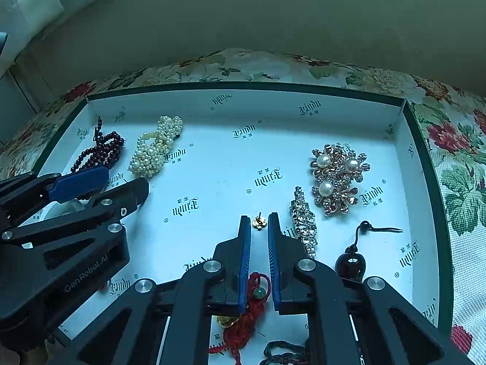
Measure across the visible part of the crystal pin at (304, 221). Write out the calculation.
Physical size ~ 1.3 cm
Endpoints: (292, 224), (314, 220)
Size in pixels = sqrt((314 - 292)**2 + (224 - 220)**2) = 22 px
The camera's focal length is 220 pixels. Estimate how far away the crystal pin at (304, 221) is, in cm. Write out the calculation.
Depth = focal length * physical size / size in pixels = 220 * 1.3 / 22 = 13.0 cm
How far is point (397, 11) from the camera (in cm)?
24.4
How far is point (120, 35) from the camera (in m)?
0.321
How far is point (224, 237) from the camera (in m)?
0.129
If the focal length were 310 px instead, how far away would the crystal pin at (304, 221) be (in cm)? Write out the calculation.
Depth = focal length * physical size / size in pixels = 310 * 1.3 / 22 = 18.3 cm
